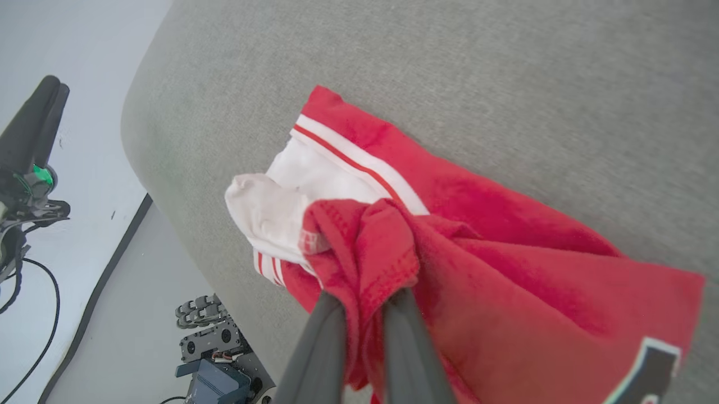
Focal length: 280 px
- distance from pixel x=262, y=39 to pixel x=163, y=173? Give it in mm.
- 197 mm
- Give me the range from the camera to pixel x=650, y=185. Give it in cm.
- 12.4 cm
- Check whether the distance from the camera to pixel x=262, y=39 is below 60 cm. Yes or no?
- yes
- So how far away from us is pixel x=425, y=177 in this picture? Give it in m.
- 0.159 m
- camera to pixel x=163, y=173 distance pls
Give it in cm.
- 32.5 cm
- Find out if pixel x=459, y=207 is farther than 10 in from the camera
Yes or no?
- no
